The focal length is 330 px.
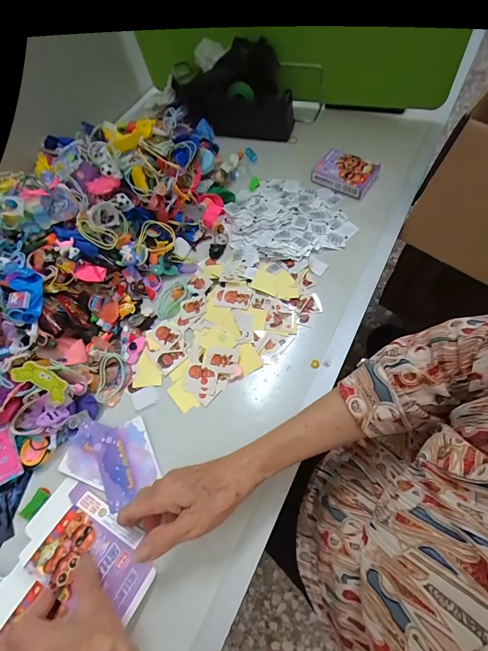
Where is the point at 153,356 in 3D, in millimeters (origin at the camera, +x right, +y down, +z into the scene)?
(-121, 41, 446)

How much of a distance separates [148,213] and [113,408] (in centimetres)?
28.8

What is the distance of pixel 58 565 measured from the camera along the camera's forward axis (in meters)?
0.336

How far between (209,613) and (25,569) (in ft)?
0.619

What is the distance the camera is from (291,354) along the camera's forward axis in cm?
43.2

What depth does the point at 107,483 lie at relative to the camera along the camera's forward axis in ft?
1.242

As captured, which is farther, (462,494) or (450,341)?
(450,341)

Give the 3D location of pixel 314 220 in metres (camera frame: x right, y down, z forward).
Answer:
(0.110, -0.162, 0.519)

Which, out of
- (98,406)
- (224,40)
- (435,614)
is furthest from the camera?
(224,40)

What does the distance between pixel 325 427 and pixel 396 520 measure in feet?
0.281

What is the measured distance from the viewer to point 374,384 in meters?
0.303

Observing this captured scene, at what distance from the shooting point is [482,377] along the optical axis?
0.270 metres

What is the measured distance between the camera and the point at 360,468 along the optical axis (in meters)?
0.379

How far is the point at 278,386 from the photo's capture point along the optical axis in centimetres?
42.1

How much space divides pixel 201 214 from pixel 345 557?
499mm

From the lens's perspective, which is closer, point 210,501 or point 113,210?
point 210,501

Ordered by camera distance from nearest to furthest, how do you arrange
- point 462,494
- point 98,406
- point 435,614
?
point 435,614, point 462,494, point 98,406

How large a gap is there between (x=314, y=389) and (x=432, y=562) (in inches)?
8.89

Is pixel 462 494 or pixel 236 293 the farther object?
pixel 236 293

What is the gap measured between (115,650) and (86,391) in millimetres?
262

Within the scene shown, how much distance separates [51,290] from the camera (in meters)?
0.449

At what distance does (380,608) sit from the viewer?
221mm

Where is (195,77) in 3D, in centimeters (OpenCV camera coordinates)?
(-8.6, -44.3, 59.8)
